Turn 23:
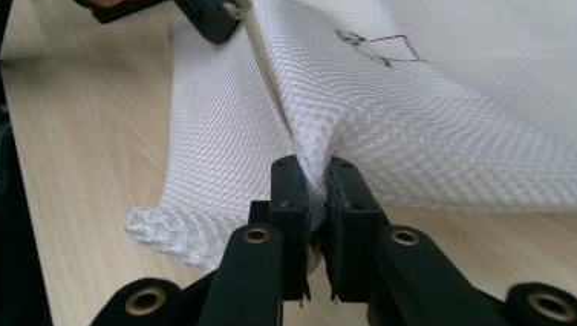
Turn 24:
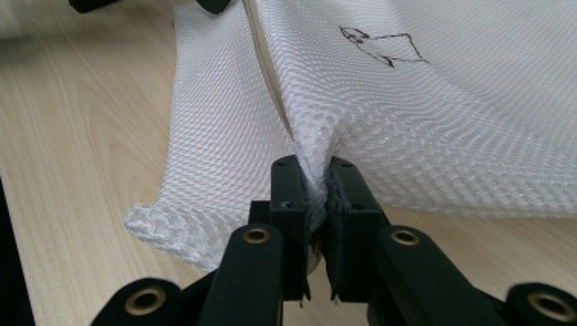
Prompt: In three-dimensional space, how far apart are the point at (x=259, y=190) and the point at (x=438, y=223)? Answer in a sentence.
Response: The segment joining the point at (x=259, y=190) and the point at (x=438, y=223) has a length of 9.2 centimetres.

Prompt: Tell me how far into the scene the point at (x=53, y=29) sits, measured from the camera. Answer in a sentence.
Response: The scene depth at the point at (x=53, y=29) is 32.1 centimetres.

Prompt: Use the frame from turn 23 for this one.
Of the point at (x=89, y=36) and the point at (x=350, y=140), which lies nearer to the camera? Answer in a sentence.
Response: Between the point at (x=89, y=36) and the point at (x=350, y=140), the lens is nearest to the point at (x=350, y=140).

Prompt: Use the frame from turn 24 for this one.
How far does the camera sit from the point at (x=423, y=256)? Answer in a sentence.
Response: The point at (x=423, y=256) has a depth from the camera of 6.2 centimetres.

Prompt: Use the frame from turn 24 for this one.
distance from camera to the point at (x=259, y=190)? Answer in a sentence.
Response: Measured from the camera, the point at (x=259, y=190) is 15.9 centimetres away.

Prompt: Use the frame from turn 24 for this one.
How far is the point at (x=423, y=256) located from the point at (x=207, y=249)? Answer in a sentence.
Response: The real-world distance between the point at (x=423, y=256) and the point at (x=207, y=249) is approximately 6.6 centimetres.

